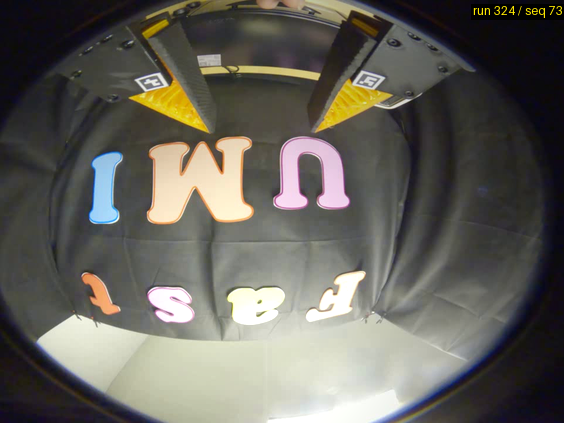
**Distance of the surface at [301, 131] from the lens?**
~64.7 cm

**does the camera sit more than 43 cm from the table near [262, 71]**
yes

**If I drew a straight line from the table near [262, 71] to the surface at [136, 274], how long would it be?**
~105.3 cm

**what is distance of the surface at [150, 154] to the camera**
~51.6 cm

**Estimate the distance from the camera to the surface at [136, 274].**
~56.3 cm

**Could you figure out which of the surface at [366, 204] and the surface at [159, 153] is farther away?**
the surface at [366, 204]

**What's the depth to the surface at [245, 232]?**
~64.3 cm

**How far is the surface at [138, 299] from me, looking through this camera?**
~57.9 cm

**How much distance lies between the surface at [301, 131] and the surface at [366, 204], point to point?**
~43.1 cm

